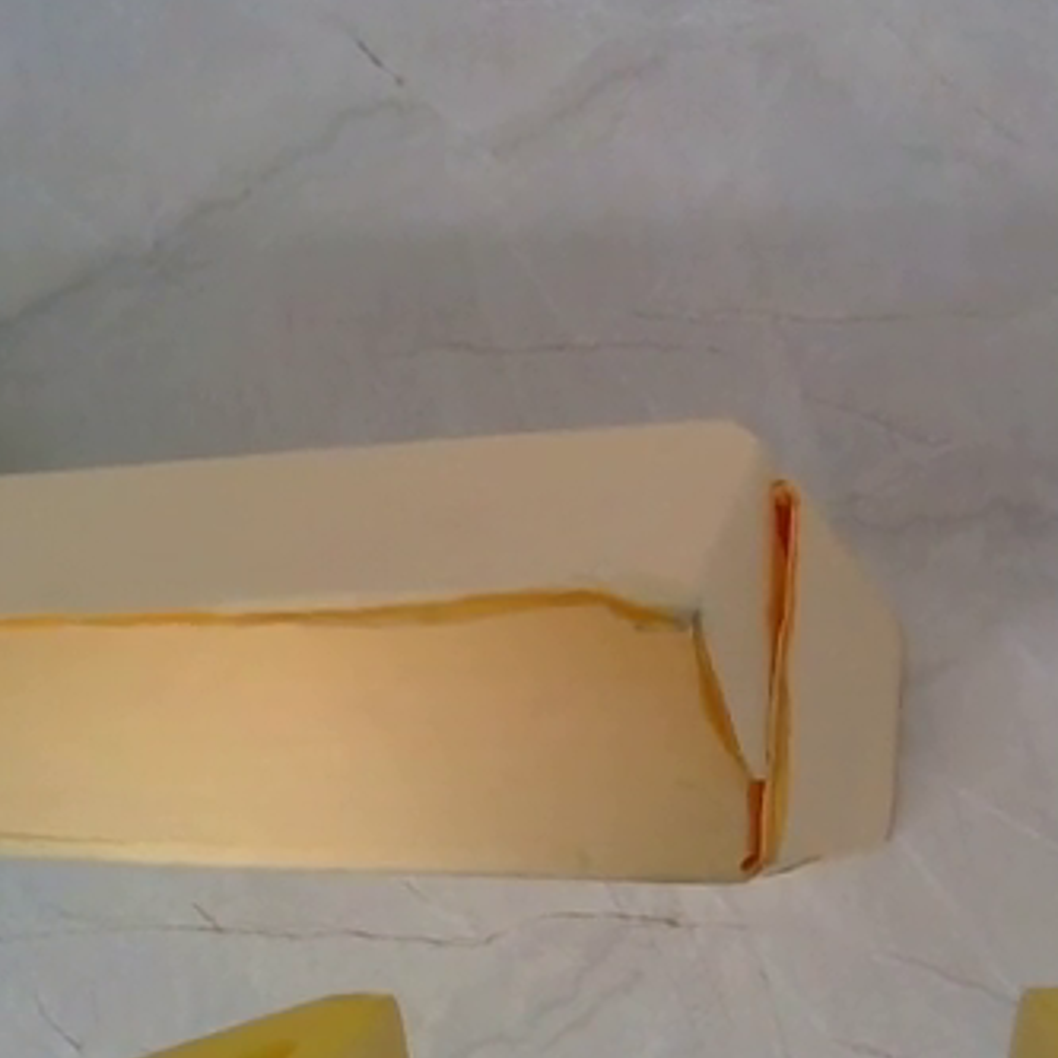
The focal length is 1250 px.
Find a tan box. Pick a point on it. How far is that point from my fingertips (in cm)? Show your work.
Where the fingertips would meet: pixel (704, 1056), depth: about 9.3 cm
Tan box: pixel (687, 722), depth: about 12.3 cm
Forward = object depth - fingertip depth = 12.3 - 9.3 = 3.0 cm
Right of the fingertips: about -0.1 cm
Down from the fingertips: about -2.2 cm
Total distance = sqrt(forward^2 + right^2 + down^2) = sqrt(3.0^2 + (-0.1)^2 + (-2.2)^2) = 3.7 cm
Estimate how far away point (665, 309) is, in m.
0.252
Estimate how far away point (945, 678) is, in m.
0.225
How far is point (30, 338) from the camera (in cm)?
29.2
